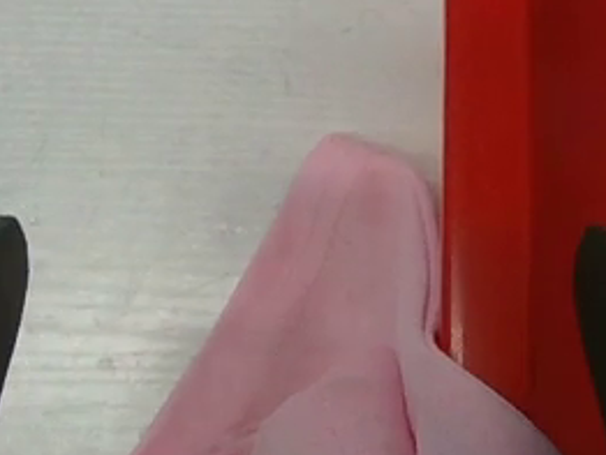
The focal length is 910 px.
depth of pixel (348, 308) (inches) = 7.7
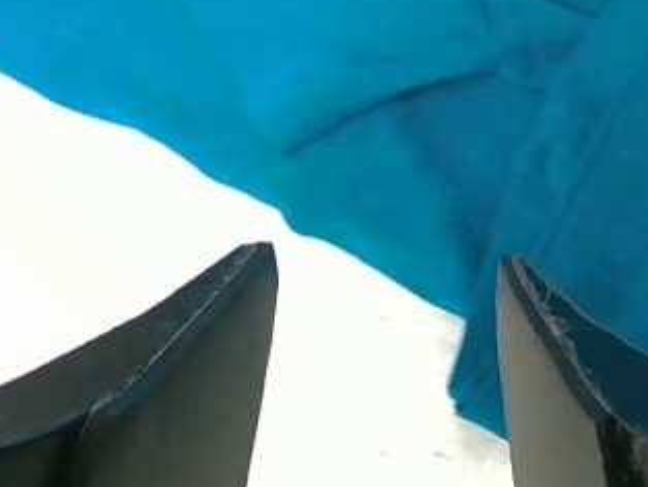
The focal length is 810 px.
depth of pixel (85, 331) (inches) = 11.6
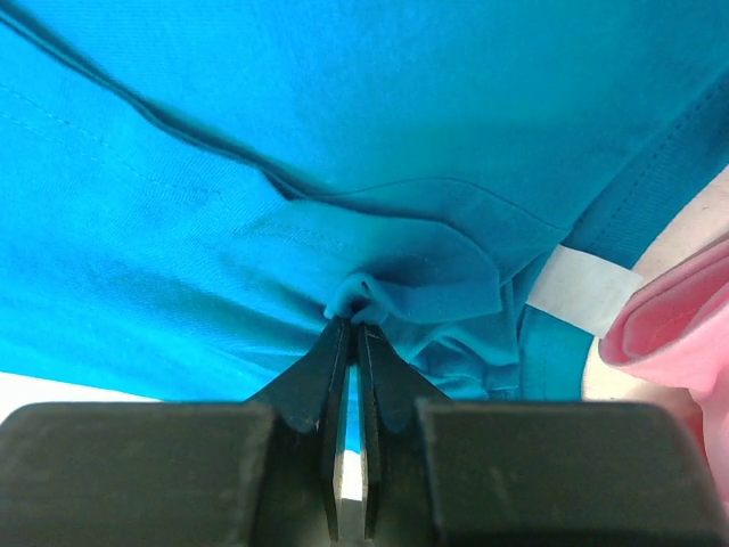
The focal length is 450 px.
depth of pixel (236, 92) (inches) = 4.1
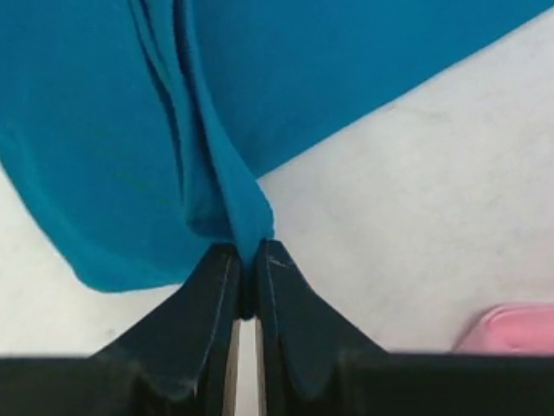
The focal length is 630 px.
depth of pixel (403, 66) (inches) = 9.1
